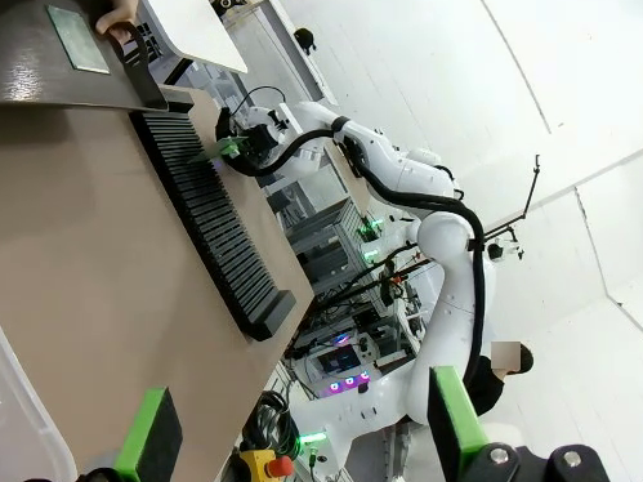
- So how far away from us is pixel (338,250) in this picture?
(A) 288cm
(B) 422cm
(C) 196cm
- (A)
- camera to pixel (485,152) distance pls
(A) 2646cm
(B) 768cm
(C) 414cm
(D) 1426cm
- (C)
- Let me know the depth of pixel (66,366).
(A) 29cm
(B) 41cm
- (B)
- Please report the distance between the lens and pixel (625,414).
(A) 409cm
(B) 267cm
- (B)
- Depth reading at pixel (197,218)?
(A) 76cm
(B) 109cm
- (A)
